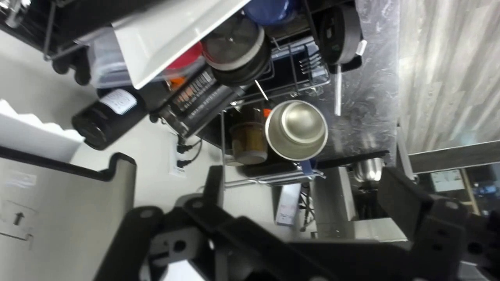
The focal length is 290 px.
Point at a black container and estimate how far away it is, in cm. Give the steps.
Pixel: (103, 122)
Endpoints: (84, 136), (140, 95)
Span in the image = sqrt((140 - 84)**2 + (136 - 95)**2) = 69 px
Real span ~ 12.6 cm
Depth = focal length * real span / span in the image = 290 * 12.6 / 69 = 53.0 cm
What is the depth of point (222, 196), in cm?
13.6
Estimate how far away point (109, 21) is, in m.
0.388
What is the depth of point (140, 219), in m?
0.103
